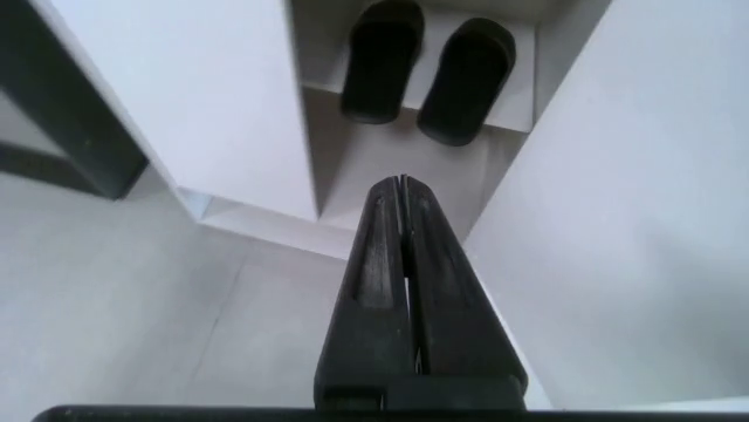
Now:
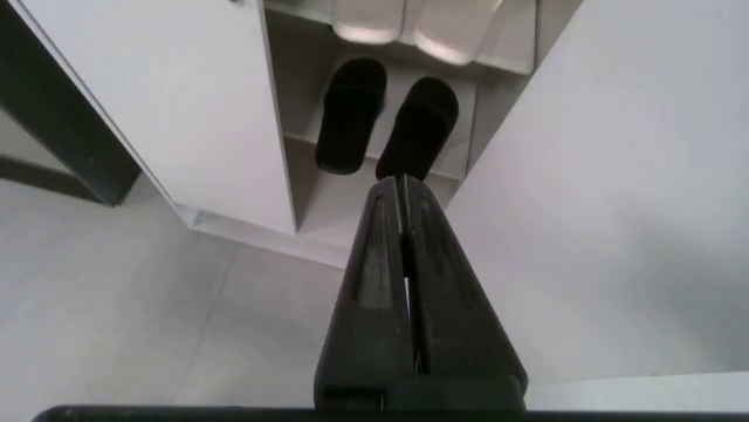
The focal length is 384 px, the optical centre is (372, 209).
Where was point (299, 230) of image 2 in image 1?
[321, 215]
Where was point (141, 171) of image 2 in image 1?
[147, 161]
